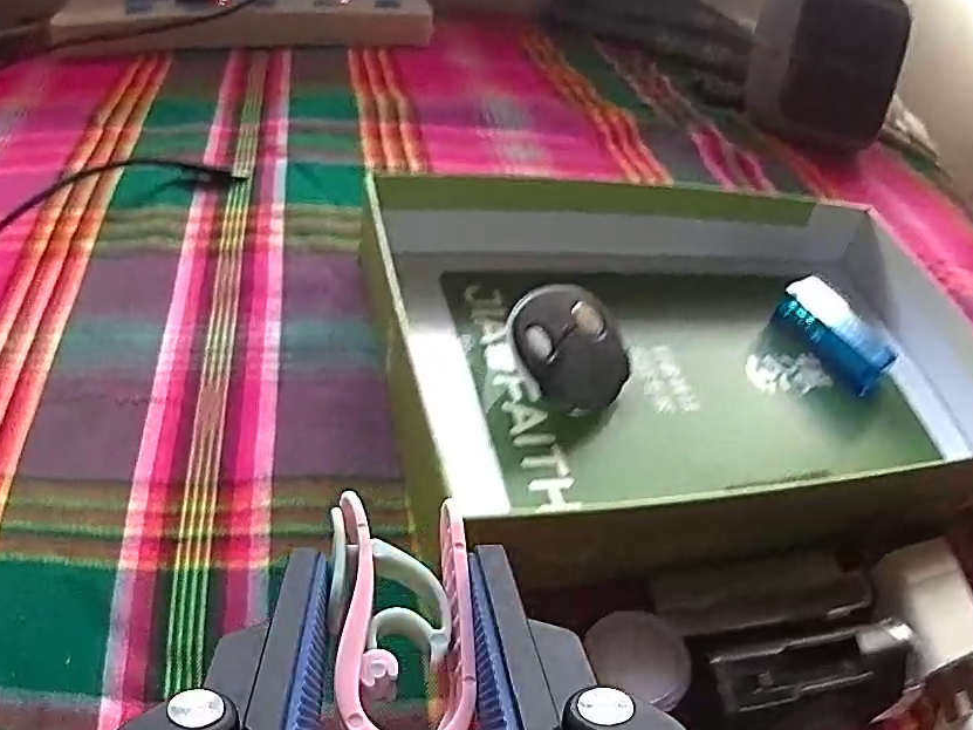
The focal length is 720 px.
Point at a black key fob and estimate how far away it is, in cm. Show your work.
Pixel: (568, 349)
Endpoints: (536, 288), (606, 409)
Size in pixels = √((606 − 536)² + (409 − 288)²) = 140 px
Real size ≈ 4.3 cm
Depth = focal length × real size ÷ size in pixels = 720 × 4.3 ÷ 140 = 22.1 cm
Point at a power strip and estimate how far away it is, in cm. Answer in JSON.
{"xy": [242, 26], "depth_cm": 42.2}
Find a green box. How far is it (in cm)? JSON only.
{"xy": [627, 226], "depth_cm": 27.5}
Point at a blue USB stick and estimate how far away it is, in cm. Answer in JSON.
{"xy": [831, 338], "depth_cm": 24.7}
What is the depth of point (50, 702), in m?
0.144
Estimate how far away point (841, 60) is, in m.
0.374
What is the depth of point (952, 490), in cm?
18.6
